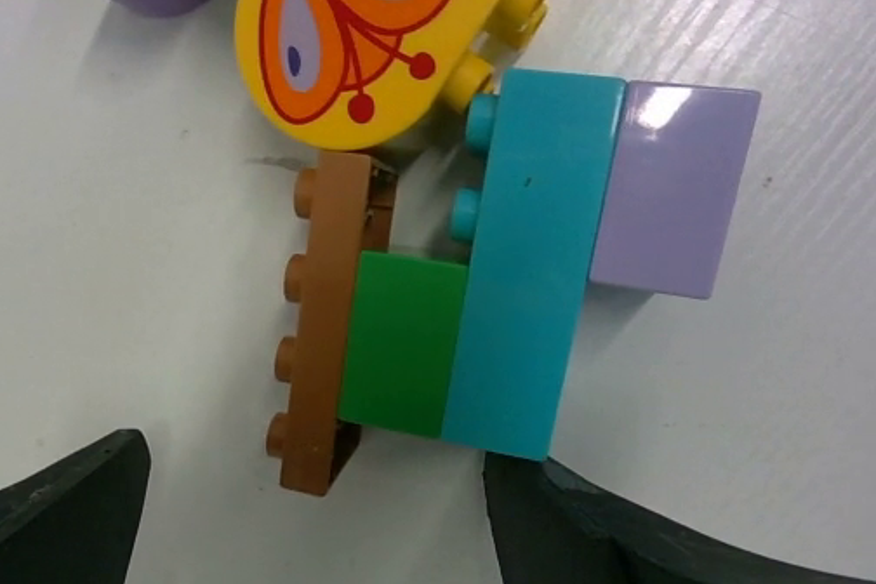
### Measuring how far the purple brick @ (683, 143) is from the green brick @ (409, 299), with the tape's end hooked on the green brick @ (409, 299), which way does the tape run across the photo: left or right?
right

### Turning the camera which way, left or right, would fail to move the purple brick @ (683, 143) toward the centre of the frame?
left

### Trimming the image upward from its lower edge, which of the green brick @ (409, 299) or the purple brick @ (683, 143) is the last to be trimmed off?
the purple brick

